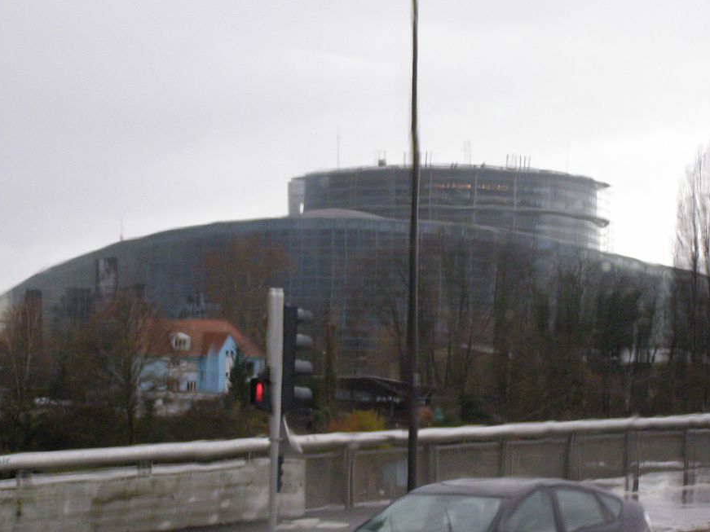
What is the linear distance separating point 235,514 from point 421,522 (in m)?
6.99

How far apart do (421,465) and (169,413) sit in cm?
3221

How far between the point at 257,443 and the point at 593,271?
5930cm

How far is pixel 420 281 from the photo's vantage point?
58.9m

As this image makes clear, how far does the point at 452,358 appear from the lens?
5775 cm

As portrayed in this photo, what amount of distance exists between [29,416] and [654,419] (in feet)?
101

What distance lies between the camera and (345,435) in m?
17.5

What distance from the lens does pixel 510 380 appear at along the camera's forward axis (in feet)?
178

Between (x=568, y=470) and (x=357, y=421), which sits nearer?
(x=568, y=470)

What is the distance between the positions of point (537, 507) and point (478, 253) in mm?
60078

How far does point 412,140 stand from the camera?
17510 millimetres

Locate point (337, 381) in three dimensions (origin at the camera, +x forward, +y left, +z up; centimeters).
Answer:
(5856, 89, -604)

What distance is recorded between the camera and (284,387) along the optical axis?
35.1 feet

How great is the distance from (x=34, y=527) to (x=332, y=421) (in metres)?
29.9

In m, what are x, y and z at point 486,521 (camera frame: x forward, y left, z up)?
(9.24, -1.08, -2.11)

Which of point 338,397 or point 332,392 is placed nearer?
point 332,392

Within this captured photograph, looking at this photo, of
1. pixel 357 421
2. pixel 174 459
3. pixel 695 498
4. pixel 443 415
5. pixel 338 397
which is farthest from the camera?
pixel 338 397

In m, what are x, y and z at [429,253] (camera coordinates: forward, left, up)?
(69.19, -4.57, 0.75)

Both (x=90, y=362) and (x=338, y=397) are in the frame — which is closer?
(x=90, y=362)

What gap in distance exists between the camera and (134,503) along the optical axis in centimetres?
1461

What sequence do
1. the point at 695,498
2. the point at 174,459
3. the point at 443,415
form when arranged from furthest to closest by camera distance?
the point at 443,415
the point at 695,498
the point at 174,459

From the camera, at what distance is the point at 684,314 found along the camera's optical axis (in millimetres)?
62187

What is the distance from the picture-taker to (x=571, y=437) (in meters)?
21.6
